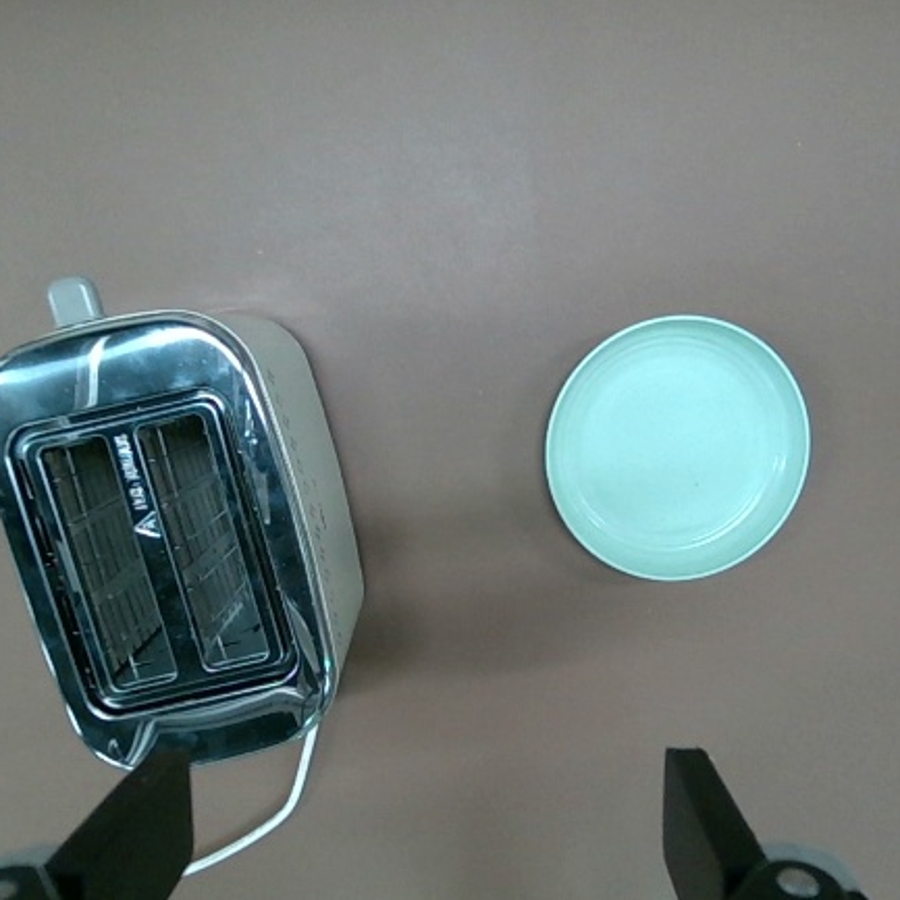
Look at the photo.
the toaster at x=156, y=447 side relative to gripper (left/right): Left
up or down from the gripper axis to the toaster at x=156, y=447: Up
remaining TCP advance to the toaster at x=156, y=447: 0.272 m
